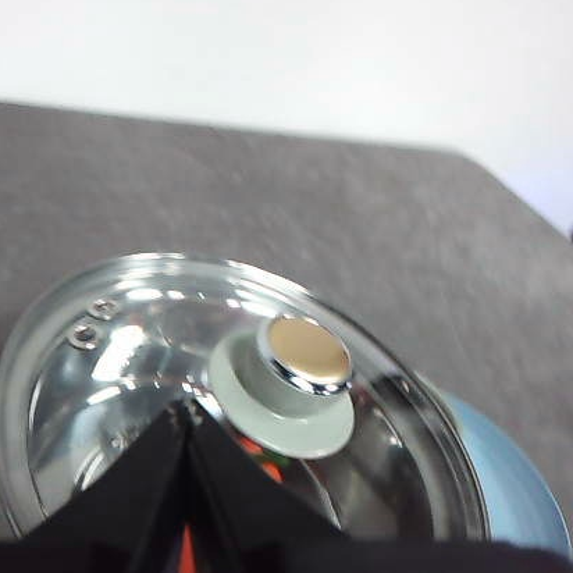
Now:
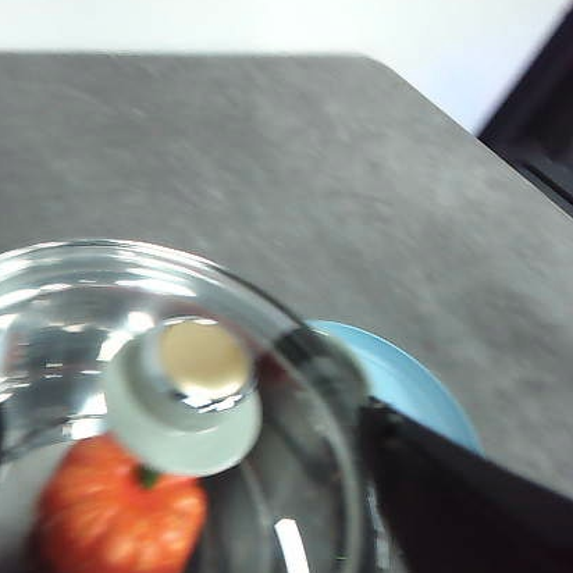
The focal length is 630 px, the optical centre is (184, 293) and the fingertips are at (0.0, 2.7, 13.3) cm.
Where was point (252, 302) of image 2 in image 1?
[351, 338]
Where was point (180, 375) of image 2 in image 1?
[288, 361]
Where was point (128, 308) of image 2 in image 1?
[228, 331]
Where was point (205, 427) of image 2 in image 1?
[302, 415]
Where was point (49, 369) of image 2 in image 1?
[154, 375]
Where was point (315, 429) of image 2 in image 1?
[401, 465]
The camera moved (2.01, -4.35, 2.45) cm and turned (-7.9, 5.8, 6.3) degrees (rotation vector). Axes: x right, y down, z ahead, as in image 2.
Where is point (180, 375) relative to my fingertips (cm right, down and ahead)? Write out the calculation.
Match in image 1: (288, 361)
Lens distortion: small
With the camera's turn undone = (288, 361) rotated by (7.9, -5.8, -6.3) degrees = (225, 266)
Parallax in y = 266 - 375 = -109 px
Pixels from centre = 266 - 293 = -27 px
Depth = (focal length · move down - pixels from centre · move ahead) / parallax = (630 · (-4.35) - (-27) · 2.45) / (-109) = (-2740.5 - (-66.15)) / (-109) = -2674.35 / (-109) = 24.5 cm
Right of the camera = (x - centre x) · depth / focal length = (180 - 184) · 24.5 / 630 = -0.2 cm
Down from the camera = (y - centre y) · depth / focal length = (375 - 293) · 24.5 / 630 = 3.2 cm
From the fingertips = (right, down, depth) - fingertips = (-0.2, 3.2, 24.5) - (0.0, 2.7, 13.3) = (-0.2, 0.5, 11.2) cm
Would closing now pinch that exact spot? no
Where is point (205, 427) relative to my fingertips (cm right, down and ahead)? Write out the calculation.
Match in image 1: (302, 415)
Lens distortion: small
With the camera's turn undone = (302, 415) rotated by (7.9, -5.8, -6.3) degrees = (243, 316)
Parallax in y = 316 - 427 = -111 px
Pixels from centre = 316 - 293 = 23 px
Depth = (focal length · move down - pixels from centre · move ahead) / parallax = (630 · (-4.35) - 23 · 2.45) / (-111) = (-2740.5 - 56.35) / (-111) = -2796.85 / (-111) = 25.2 cm
Right of the camera = (x - centre x) · depth / focal length = (205 - 184) · 25.2 / 630 = 0.8 cm
Down from the camera = (y - centre y) · depth / focal length = (427 - 293) · 25.2 / 630 = 5.4 cm
From the fingertips = (right, down, depth) - fingertips = (0.8, 5.4, 25.2) - (0.0, 2.7, 13.3) = (0.8, 2.7, 11.9) cm
Would closing now pinch that exact spot? no
